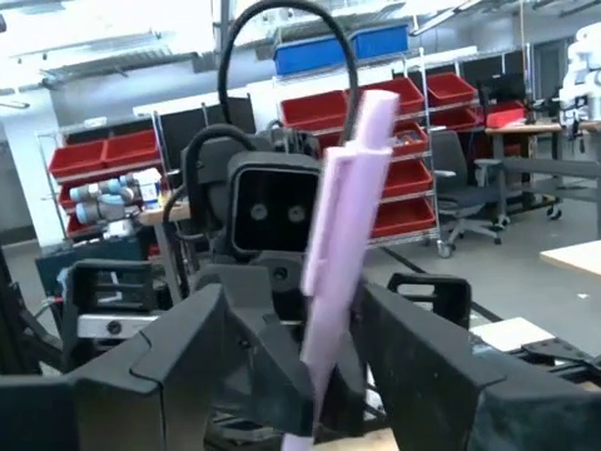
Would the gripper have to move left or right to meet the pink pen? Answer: Easy: right.
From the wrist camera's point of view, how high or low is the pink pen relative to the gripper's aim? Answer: Moving 1.5 in up aligns it.
